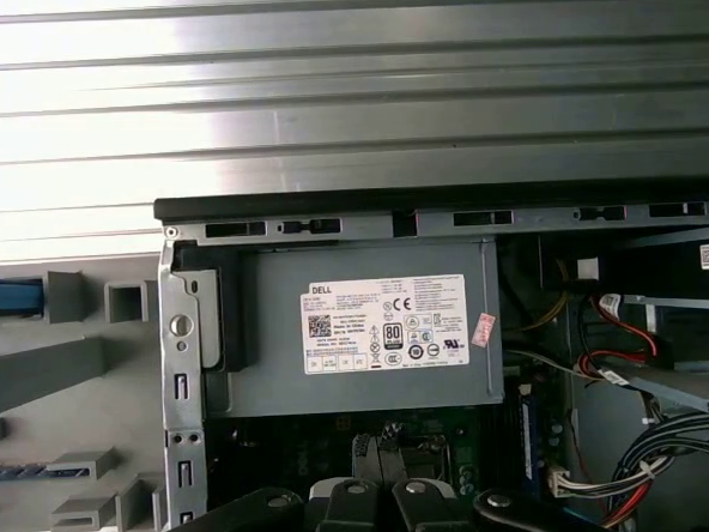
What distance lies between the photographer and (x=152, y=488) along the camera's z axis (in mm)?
355

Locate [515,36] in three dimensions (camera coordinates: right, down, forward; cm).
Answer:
(13.2, -18.8, 38.9)

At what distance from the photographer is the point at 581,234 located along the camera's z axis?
22.7 cm

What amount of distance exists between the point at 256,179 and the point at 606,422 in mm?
339

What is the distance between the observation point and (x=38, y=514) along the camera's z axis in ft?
1.170

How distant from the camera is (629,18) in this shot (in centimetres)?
39.2

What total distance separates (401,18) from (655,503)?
44.4cm

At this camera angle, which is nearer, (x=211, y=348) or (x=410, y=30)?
(x=211, y=348)

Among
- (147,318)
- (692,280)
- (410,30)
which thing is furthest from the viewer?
(410,30)

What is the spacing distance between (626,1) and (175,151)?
1.282 ft

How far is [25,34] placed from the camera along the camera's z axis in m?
0.375

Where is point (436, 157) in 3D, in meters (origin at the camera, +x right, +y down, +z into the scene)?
(0.066, -0.087, 0.382)

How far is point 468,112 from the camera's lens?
38.5 centimetres

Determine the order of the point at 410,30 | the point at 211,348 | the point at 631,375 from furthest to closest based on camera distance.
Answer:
1. the point at 410,30
2. the point at 631,375
3. the point at 211,348

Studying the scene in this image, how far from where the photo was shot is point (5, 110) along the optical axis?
37.3 centimetres

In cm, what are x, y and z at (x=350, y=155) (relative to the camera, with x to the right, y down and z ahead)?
(-0.3, -8.9, 38.1)

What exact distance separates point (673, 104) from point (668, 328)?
193 millimetres

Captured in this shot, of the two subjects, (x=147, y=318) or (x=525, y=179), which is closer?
(x=147, y=318)

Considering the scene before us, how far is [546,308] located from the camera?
1.227ft

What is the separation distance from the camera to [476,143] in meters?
0.384

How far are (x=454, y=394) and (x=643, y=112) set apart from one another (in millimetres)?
315

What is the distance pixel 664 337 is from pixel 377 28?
1.040 ft

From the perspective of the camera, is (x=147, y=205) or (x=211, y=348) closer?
(x=211, y=348)
